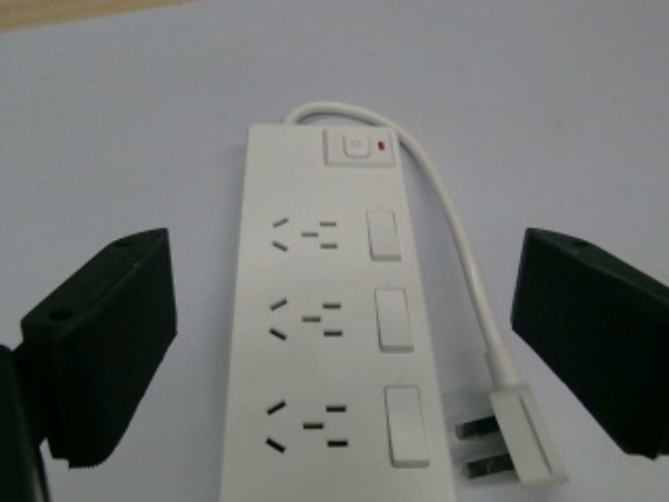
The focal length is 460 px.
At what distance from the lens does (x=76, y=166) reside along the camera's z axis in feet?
0.868

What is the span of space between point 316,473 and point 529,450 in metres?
0.079

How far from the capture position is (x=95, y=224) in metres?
0.244

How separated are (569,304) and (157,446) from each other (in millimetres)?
173

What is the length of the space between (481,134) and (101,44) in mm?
280

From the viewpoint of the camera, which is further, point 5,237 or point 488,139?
point 488,139

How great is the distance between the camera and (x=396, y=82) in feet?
1.067

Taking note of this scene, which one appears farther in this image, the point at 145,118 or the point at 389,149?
the point at 145,118

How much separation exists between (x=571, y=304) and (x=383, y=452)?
4.24 inches

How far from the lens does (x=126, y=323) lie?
7.9cm

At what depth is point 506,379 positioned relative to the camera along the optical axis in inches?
7.42

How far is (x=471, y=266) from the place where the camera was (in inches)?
8.48

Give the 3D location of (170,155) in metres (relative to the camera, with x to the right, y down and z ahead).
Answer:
(-0.101, -0.058, 0.275)

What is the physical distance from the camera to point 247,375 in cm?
18.3

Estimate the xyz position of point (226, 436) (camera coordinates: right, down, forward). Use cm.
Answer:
(-4.1, 7.0, 17.0)

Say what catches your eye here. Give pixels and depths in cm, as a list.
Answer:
- plug (509, 440): 17.3 cm
- power strip (333, 323): 19.7 cm

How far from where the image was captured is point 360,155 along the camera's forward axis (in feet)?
0.815

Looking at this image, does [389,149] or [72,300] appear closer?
[72,300]
